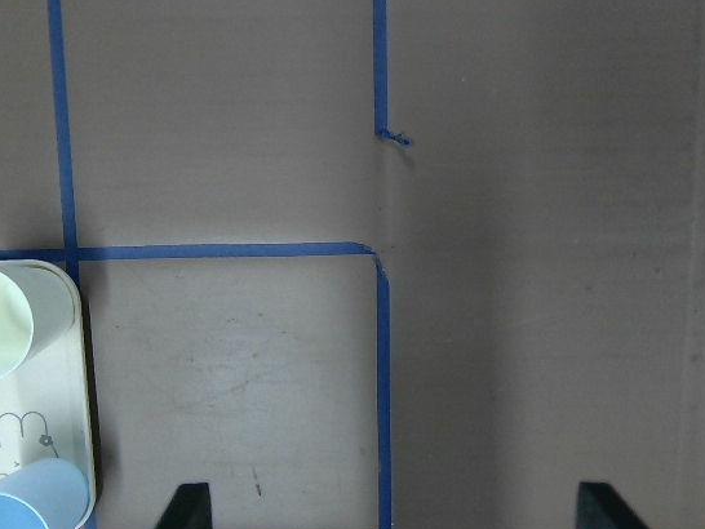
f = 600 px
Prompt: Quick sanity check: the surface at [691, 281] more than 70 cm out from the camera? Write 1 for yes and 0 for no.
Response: 0

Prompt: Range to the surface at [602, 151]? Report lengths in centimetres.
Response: 45.2 cm

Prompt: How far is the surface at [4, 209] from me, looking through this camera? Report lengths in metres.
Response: 0.459 m

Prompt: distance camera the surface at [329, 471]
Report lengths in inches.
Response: 18.7 in

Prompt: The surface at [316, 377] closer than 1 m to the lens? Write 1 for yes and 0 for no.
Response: 1

